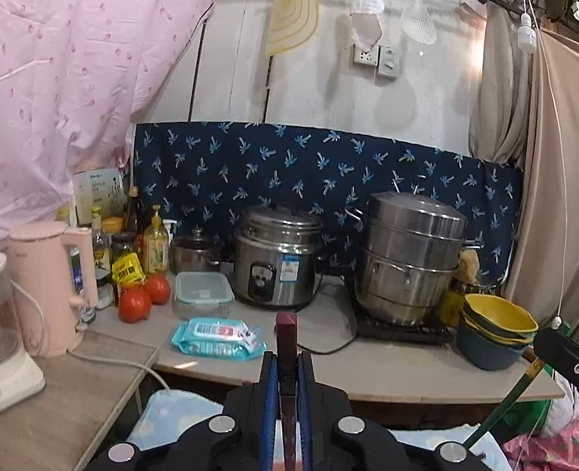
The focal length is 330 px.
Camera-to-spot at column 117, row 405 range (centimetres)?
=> approx. 42.5 cm
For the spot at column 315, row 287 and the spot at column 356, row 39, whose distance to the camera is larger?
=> the spot at column 315, row 287
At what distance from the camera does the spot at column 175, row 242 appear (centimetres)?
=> approx. 105.0 cm
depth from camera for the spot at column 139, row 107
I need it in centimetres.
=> approx. 101.5 cm
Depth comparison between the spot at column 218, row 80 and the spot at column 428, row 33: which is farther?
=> the spot at column 218, row 80
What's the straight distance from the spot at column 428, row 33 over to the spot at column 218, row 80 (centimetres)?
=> approx. 77.1 cm
